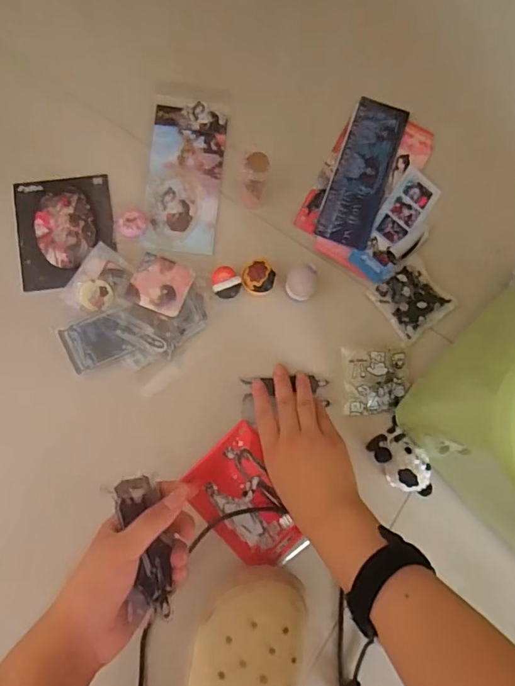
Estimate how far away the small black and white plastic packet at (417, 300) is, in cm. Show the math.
Endpoints: (392, 275), (433, 325)
Actual span ≈ 7.1 cm
Span in pixels = √((433 - 392)² + (325 - 275)²) = 65 px
Focal length ≈ 480 px
Distance from the camera = focal length × actual span / span in pixels = 480 × 7.1 / 65 = 52.4 cm
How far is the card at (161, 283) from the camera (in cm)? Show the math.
Endpoints: (134, 272), (186, 297)
Actual span ≈ 6.0 cm
Span in pixels = √((186 - 134)² + (297 - 272)²) = 58 px
Distance from the camera = focal length × actual span / span in pixels = 480 × 6.0 / 58 = 49.7 cm
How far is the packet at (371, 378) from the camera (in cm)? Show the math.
Endpoints: (343, 383), (408, 383)
Actual span ≈ 6.9 cm
Span in pixels = 408 - 343 = 65 px
Distance from the camera = focal length × actual span / span in pixels = 480 × 6.9 / 65 = 51.0 cm
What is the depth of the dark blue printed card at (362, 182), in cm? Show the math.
Endpoints: (386, 103), (337, 244)
Actual span ≈ 16.7 cm
Span in pixels = √((386 - 337)² + (244 - 103)²) = 149 px
Distance from the camera = focal length × actual span / span in pixels = 480 × 16.7 / 149 = 53.8 cm
